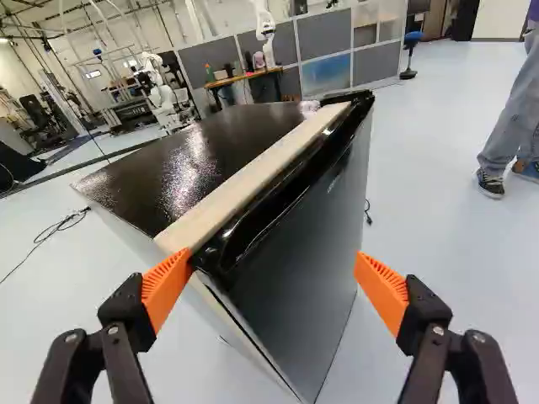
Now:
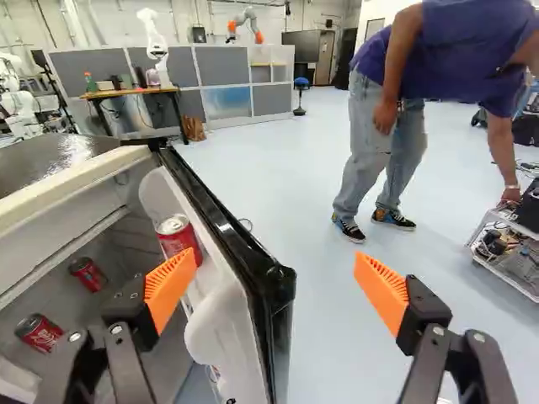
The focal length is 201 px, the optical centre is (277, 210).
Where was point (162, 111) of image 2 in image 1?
[265, 94]
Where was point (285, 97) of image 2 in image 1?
[393, 58]
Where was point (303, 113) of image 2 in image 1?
[413, 75]
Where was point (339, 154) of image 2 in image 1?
[475, 121]
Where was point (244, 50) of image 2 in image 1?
[348, 12]
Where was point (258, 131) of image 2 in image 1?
hidden
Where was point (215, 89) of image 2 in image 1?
[313, 63]
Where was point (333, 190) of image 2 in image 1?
[474, 166]
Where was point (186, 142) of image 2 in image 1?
hidden
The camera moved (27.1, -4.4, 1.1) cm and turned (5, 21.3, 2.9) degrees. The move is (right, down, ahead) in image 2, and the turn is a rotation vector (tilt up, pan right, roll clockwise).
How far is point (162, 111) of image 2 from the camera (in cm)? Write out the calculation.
Match in image 1: (265, 94)
Lens distortion: small
With the camera's turn undone = (265, 94) rotated by (-5, -21.3, -2.9) degrees = (181, 109)
Disparity in x = 181 − 162 = 19 px
Pixels from centre = 181 − 277 = -96 px
Depth = (focal length × move right − pixels from centre × move ahead) / disparity = (201 × 27.1 − (-96) × 1.1) / 19 = (5447.1 − (-105.6)) / 19 = 5552.7 / 19 = 292.2 cm
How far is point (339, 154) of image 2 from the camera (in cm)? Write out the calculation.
Match in image 1: (475, 121)
Lens distortion: too large to triangulate
Estimated depth ≈ 254.8 cm
